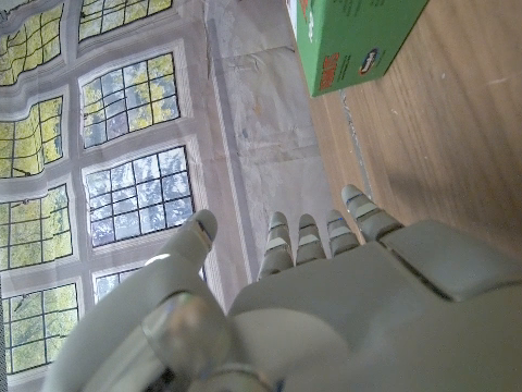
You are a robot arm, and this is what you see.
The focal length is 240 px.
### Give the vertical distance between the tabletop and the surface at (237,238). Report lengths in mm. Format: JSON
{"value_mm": 222}

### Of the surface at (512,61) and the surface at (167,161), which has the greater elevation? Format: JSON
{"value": "surface at (167,161)"}

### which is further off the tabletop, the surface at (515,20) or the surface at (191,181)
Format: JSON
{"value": "surface at (191,181)"}

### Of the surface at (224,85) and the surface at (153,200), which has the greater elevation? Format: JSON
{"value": "surface at (153,200)"}

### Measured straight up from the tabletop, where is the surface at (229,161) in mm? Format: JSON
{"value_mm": 204}

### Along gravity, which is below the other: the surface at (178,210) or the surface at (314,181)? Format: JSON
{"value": "surface at (314,181)"}

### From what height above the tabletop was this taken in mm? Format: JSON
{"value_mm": 82}

